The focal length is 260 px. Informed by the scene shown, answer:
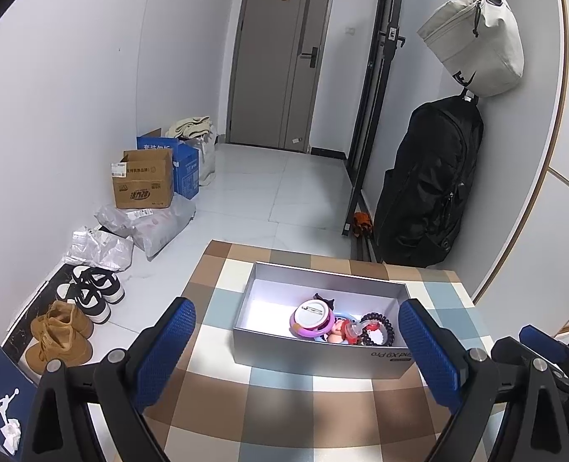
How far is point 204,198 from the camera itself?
4.648ft

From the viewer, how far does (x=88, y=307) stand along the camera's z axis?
0.594 m

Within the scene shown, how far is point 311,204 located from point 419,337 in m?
1.454

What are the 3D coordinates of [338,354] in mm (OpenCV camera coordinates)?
(47, 108, 204)

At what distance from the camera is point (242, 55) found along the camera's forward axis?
79.22 inches

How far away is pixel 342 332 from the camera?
0.258 m

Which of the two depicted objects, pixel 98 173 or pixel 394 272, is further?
pixel 98 173

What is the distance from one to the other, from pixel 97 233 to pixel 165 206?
12.90 inches

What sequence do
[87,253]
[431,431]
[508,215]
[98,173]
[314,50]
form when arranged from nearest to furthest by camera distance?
[431,431] < [508,215] < [87,253] < [98,173] < [314,50]

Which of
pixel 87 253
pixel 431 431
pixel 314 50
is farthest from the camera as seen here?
pixel 314 50

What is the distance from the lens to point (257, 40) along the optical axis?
1926 mm

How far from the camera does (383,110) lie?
125.9 cm

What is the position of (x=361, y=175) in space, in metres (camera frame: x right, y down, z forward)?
(0.335, -0.243, 1.066)

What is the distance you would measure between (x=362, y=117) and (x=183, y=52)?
1.489 meters

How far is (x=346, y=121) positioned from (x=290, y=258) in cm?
226.2

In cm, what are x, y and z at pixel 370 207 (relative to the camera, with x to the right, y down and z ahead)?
(47.2, -12.9, 134.8)

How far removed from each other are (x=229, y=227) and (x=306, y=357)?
104.3cm

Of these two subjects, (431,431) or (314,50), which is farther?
(314,50)

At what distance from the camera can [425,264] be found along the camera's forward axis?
1.817 ft

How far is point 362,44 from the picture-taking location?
6.022ft

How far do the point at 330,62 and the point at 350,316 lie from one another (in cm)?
240.0

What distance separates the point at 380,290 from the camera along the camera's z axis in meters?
0.282
